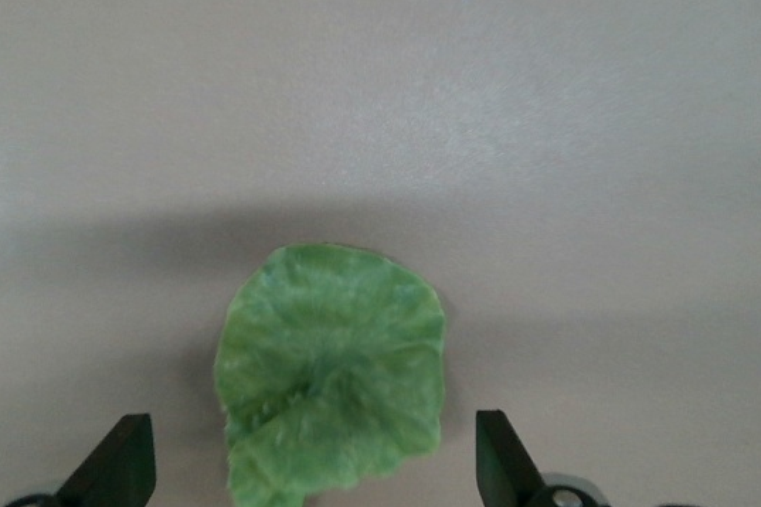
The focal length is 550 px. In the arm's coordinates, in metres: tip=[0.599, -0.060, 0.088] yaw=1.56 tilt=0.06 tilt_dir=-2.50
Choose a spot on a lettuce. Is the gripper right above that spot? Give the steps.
Lettuce: pixel (330, 380)
Going straight down, the gripper lands at: (334, 335)
Error right in the image ≈ -0.002 m
Error up in the image ≈ -0.021 m
Image right, in the arm's axes = (cos(yaw), sin(yaw)) = (cos(1.56), sin(1.56)) = (0.011, 1.000)
Image up, in the arm's axes = (-sin(yaw), cos(yaw)) = (-1.000, 0.011)
Move = error right × image right + error up × image up = -0.002 × (0.011, 1.000) + (-0.021) × (-1.000, 0.011) = (0.021, -0.002) m
Target = tip + move = (0.599, -0.060) + (0.021, -0.002) = (0.620, -0.062) m
Distance to move = √(0.021² + (-0.002)²) = 0.021 m
Lined up (within 0.02 m)? 0.021 ≥ 0.02, so no
